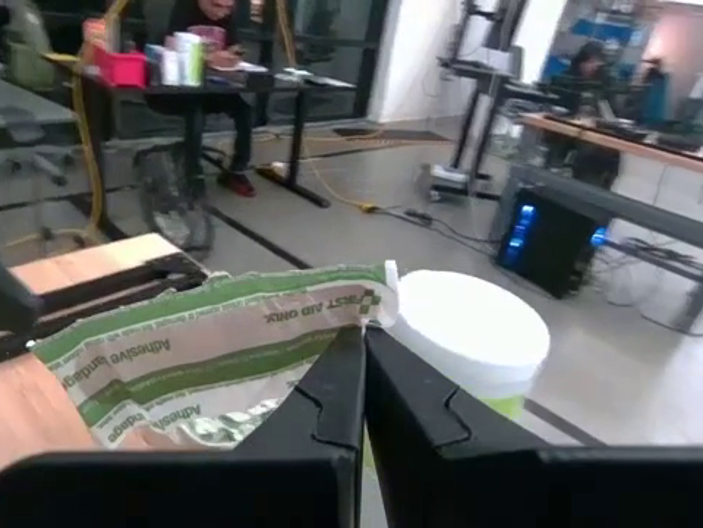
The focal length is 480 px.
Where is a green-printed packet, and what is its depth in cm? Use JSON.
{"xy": [182, 365], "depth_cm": 11.0}
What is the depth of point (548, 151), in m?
2.828
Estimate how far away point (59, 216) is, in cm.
249.2
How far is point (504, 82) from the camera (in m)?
3.239
